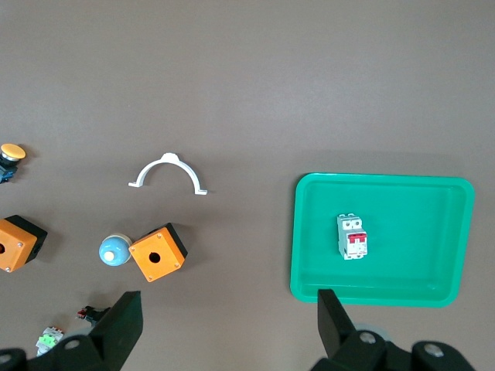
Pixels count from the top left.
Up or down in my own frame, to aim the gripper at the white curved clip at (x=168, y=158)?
Up

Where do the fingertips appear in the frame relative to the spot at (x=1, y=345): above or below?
Above

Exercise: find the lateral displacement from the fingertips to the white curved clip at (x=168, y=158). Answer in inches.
5.4 inches to the left

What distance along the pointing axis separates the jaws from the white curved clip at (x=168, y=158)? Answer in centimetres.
41.2 centimetres

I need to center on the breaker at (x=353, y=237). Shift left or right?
Right

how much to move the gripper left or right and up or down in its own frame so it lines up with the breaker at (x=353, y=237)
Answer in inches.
7.8 inches to the right and 2.9 inches down

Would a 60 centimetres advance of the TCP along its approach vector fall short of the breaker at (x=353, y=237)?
No

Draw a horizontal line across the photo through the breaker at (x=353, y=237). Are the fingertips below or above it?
Below

